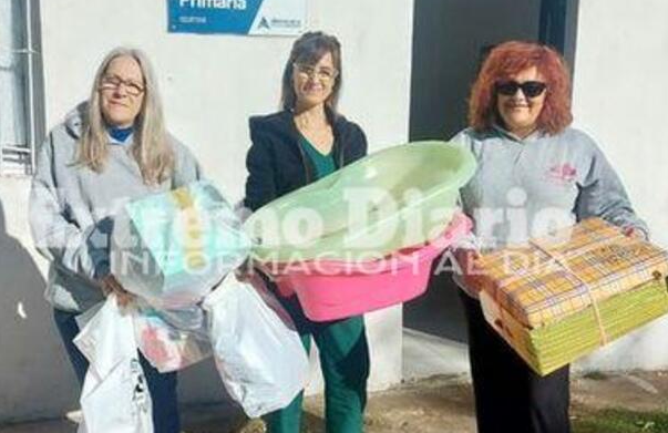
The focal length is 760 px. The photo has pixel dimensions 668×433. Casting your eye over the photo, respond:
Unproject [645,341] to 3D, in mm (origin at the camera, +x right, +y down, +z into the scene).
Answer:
(1768, 713, 4378)

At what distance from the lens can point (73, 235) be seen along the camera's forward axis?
7.08 ft

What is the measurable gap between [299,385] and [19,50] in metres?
2.01

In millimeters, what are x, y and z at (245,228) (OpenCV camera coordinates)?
(-256, 35, 2172)

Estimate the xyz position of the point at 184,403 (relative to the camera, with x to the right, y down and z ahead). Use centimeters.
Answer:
(-73, 91, 363)

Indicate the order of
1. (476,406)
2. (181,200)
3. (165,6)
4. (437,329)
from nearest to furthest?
(181,200) → (476,406) → (165,6) → (437,329)

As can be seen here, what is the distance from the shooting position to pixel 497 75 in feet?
7.79

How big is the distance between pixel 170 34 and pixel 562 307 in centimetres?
208

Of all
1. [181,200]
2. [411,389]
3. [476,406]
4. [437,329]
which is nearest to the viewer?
[181,200]

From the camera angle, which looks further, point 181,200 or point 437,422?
point 437,422

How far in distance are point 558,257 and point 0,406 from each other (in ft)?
8.41

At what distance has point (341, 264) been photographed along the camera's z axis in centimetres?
213

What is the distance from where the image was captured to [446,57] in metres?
6.69

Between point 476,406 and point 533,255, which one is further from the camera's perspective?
point 476,406

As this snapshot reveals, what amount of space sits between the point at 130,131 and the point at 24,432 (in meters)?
1.77

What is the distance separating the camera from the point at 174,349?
2.17 m

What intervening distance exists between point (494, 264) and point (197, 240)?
2.94 feet

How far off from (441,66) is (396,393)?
12.0 feet

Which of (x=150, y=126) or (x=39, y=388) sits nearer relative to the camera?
(x=150, y=126)

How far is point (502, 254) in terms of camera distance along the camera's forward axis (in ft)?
7.63

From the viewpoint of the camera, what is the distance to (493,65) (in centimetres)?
240

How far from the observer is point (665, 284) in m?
2.26

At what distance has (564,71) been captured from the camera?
2.42 m
